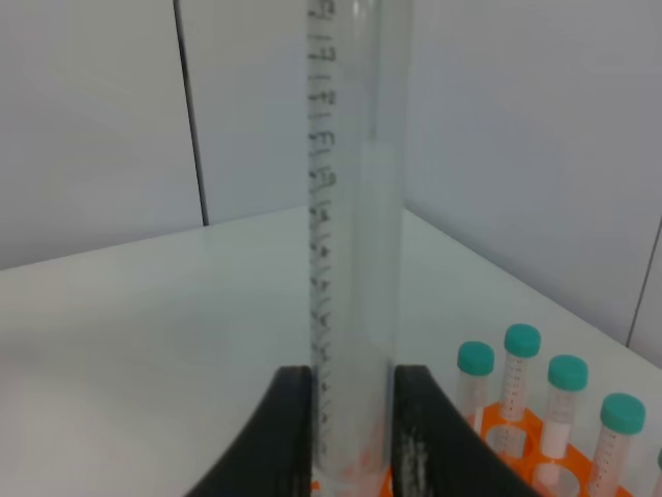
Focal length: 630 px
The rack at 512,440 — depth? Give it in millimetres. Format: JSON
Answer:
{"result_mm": 400}
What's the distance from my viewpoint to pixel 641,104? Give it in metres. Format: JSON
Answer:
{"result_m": 0.536}
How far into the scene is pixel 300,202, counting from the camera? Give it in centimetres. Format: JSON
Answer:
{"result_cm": 85.8}
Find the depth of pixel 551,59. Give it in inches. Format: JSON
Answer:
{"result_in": 24.1}
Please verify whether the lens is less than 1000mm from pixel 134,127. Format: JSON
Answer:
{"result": true}
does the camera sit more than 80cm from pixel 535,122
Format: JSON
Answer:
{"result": false}
